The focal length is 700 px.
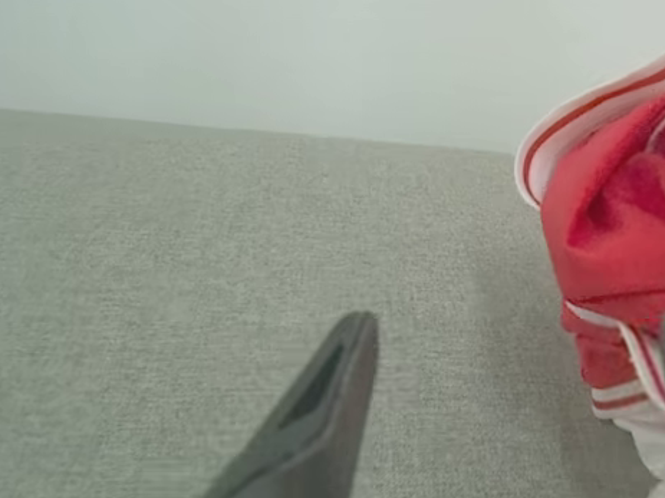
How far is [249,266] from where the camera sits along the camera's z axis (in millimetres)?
275

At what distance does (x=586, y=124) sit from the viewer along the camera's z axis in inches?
8.38

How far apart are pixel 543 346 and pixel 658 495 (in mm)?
70

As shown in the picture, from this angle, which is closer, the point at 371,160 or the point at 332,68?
the point at 371,160

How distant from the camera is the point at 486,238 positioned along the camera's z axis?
301 millimetres

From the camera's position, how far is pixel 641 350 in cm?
16.3

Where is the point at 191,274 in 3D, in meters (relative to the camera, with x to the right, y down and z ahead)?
(-0.049, 0.010, 0.269)

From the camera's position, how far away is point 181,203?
0.318 meters

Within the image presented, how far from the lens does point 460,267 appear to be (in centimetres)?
27.8

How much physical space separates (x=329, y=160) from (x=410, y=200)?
62 millimetres

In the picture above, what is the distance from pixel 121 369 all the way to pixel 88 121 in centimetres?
22.7

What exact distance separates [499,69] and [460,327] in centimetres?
35.7

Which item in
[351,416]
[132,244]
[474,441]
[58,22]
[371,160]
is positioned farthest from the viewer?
[58,22]

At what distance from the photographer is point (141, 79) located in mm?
559

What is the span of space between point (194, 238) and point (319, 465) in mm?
214

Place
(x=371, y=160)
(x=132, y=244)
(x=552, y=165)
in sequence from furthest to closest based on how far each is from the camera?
(x=371, y=160), (x=132, y=244), (x=552, y=165)

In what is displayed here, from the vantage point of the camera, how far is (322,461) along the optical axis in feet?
0.273

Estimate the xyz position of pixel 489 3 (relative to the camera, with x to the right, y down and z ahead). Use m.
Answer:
(0.118, -0.186, 0.523)

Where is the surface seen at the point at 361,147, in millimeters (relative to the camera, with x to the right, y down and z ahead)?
(18, -58, 404)

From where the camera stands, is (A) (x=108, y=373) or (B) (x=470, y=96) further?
(B) (x=470, y=96)

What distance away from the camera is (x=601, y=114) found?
207mm

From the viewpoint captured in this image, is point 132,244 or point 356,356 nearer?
point 356,356

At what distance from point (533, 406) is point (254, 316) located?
0.329 ft
